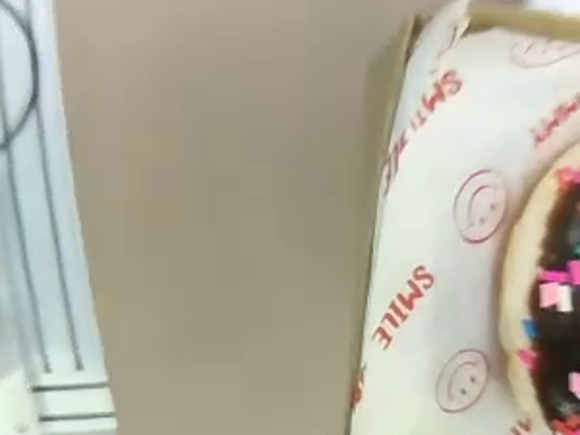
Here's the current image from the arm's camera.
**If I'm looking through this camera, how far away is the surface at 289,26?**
The distance from the camera to the surface at 289,26 comes out to 37.1 cm.

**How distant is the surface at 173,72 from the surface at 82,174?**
The 3D distance between the surface at 82,174 and the surface at 173,72 comes to 7.8 cm.

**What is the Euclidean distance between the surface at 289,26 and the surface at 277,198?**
Taking depth into account, the surface at 289,26 and the surface at 277,198 are 9.6 cm apart.

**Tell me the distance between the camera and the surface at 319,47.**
The camera is separated from the surface at 319,47 by 37.4 cm.

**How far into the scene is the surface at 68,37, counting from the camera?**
The picture puts the surface at 68,37 at a depth of 37.0 cm.

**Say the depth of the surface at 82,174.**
The distance between the lens and the surface at 82,174 is 38.8 cm.

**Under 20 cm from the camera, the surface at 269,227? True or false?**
False.

